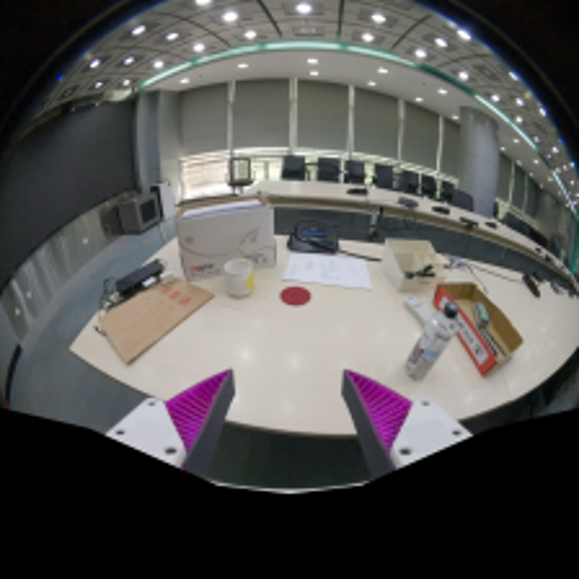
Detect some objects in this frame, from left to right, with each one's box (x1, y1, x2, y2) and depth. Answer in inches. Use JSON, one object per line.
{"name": "brown paper envelope", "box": [101, 279, 215, 364], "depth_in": 20.6}
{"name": "black electronic device", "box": [116, 261, 165, 297], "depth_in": 25.5}
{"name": "white cardboard box", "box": [176, 199, 277, 282], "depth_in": 25.8}
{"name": "white mug", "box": [225, 258, 256, 297], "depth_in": 27.4}
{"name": "black office chair", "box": [227, 158, 253, 194], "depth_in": 178.9}
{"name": "dark red round coaster", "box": [279, 287, 310, 305], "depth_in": 26.6}
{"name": "white sheet of paper", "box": [282, 253, 372, 290], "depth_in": 31.8}
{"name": "black office chair", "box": [282, 155, 305, 181], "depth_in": 168.9}
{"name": "black office chair", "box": [318, 158, 341, 184], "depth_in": 170.6}
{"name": "black office chair", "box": [344, 160, 364, 184], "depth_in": 176.8}
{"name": "black office chair", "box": [372, 163, 395, 189], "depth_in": 173.7}
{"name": "white open box", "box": [383, 240, 445, 292], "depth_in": 29.1}
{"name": "black office chair", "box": [401, 171, 419, 194], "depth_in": 174.2}
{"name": "clear plastic bottle", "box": [406, 302, 458, 380], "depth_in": 14.0}
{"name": "black office chair", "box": [421, 176, 437, 199], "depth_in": 182.6}

